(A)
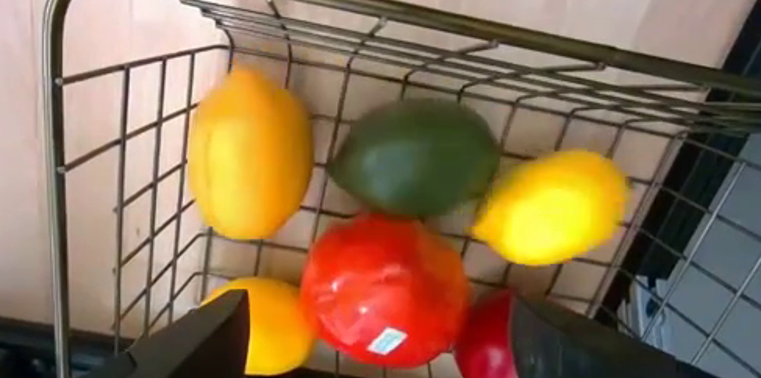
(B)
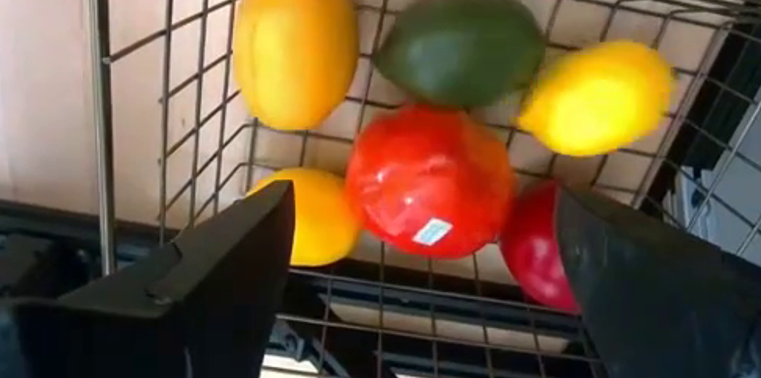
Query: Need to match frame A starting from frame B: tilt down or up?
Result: up
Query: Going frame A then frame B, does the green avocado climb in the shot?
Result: yes
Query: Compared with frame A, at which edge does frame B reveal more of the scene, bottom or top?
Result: bottom
